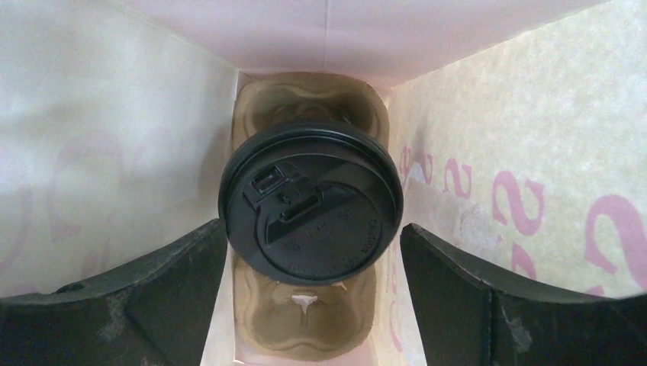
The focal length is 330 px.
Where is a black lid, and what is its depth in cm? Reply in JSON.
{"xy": [310, 198], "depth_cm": 13.1}
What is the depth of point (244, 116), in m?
0.174
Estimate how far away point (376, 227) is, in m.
0.134
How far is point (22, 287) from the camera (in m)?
0.088
